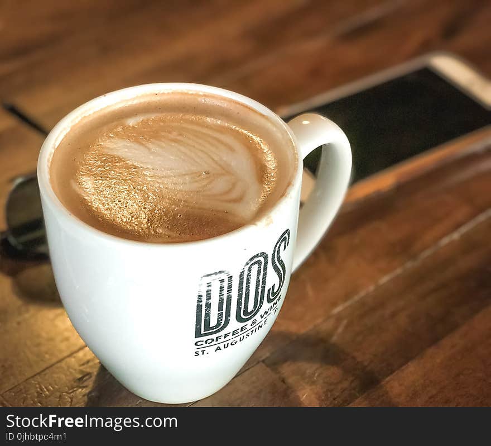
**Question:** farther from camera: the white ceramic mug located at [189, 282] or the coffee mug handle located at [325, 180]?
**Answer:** the coffee mug handle

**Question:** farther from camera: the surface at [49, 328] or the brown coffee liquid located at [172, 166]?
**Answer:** the surface at [49, 328]

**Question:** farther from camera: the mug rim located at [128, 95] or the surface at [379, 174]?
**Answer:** the surface at [379, 174]

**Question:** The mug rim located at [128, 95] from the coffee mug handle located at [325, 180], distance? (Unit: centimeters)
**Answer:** approximately 8.6 centimeters

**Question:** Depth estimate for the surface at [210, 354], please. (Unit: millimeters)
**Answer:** approximately 368 millimeters

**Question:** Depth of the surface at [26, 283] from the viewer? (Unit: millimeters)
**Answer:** approximately 442 millimeters

